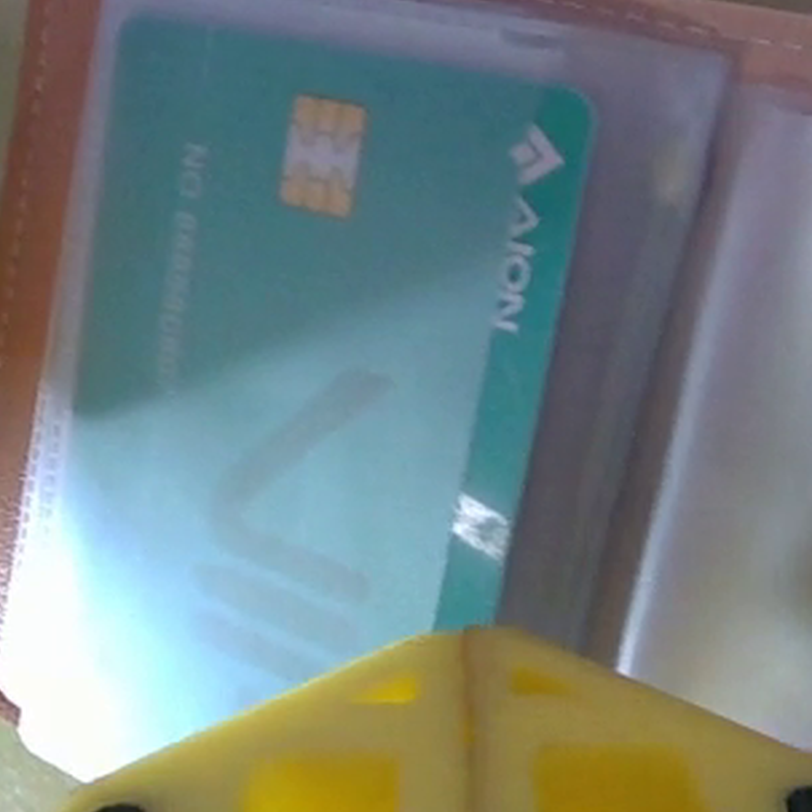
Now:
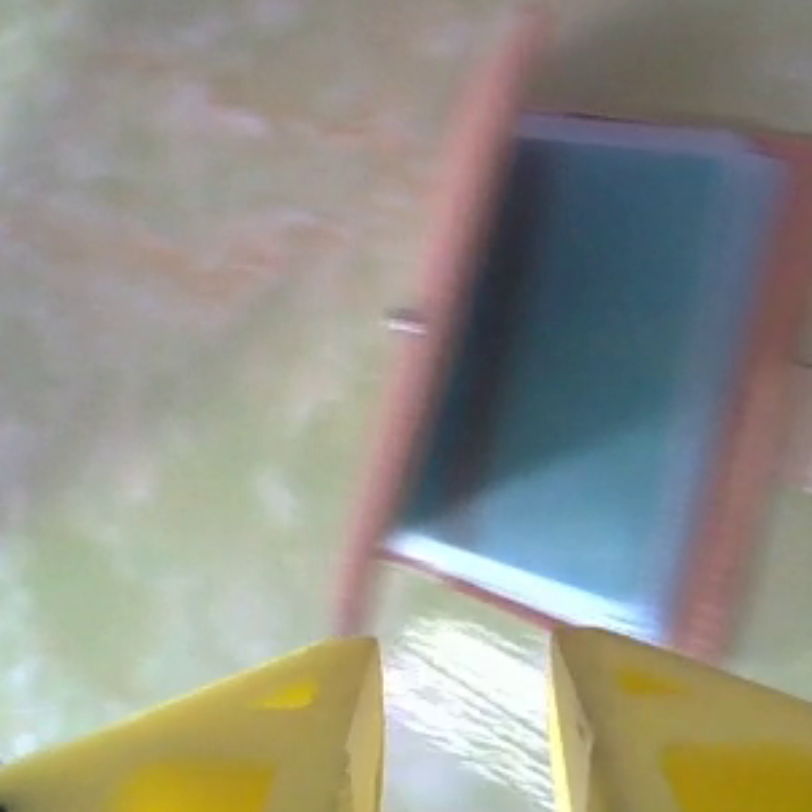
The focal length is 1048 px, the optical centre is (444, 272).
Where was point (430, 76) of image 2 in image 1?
out of view
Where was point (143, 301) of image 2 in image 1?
out of view
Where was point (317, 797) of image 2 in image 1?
on the gripper
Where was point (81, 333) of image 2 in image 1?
out of view
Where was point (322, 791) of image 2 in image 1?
on the gripper
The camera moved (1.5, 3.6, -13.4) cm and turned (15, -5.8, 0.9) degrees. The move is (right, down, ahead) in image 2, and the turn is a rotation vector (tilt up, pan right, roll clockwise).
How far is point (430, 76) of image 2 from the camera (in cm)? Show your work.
In image 1: out of view, so can't triangulate
Estimated depth ≈ 24.6 cm
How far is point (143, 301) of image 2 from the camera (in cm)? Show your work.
In image 1: out of view, so can't triangulate
Estimated depth ≈ 28.5 cm
